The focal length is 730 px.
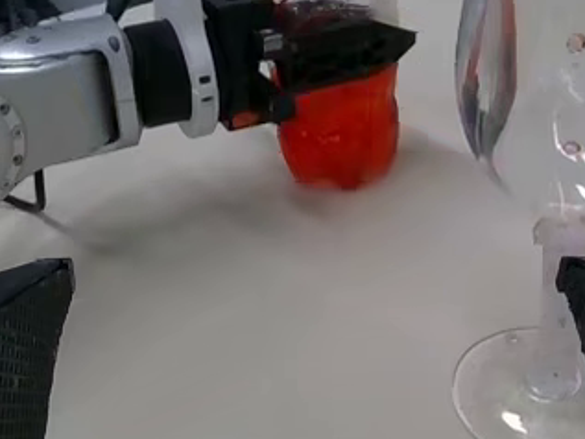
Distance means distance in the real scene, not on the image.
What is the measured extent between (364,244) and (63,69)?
163 mm

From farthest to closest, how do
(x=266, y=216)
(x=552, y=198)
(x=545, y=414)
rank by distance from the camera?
(x=266, y=216), (x=545, y=414), (x=552, y=198)

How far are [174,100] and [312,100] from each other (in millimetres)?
75

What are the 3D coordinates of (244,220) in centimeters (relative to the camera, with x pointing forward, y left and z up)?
(38.7, 2.6, 0.0)

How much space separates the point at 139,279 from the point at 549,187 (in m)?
0.22

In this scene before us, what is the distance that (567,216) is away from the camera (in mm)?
197

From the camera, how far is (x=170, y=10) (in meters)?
0.32

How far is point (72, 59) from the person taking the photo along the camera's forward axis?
0.30 m

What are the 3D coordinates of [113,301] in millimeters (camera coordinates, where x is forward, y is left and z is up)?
(344, 86, -39)

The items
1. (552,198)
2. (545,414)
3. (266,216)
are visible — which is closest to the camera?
(552,198)

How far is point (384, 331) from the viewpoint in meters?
0.31

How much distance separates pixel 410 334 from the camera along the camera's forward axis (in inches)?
12.02

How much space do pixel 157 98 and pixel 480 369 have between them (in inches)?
6.96

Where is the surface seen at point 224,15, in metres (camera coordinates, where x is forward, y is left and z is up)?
(0.323, 0.031, 0.091)

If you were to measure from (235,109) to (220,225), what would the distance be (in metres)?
0.07

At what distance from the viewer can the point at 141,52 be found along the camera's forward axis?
31.7 centimetres

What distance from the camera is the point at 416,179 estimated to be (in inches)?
15.80

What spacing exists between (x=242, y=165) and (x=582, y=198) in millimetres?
265

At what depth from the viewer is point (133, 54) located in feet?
1.04

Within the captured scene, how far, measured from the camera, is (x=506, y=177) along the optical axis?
7.63 inches

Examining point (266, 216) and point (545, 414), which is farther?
point (266, 216)

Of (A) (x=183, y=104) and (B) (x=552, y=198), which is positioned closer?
(B) (x=552, y=198)
